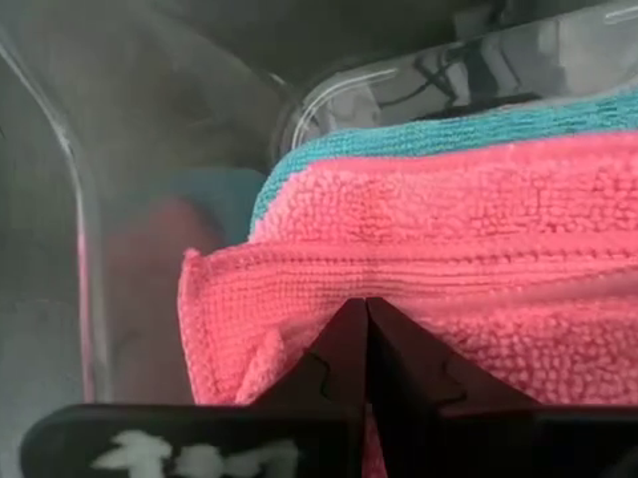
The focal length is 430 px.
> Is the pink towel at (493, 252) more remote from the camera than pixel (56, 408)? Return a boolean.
False
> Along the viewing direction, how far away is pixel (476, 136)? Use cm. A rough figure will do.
11 cm.
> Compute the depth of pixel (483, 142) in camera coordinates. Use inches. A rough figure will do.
4 in.
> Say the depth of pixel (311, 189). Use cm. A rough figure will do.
11 cm.
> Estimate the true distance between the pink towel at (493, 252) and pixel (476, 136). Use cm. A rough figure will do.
3 cm.
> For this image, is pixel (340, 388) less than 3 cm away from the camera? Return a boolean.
False
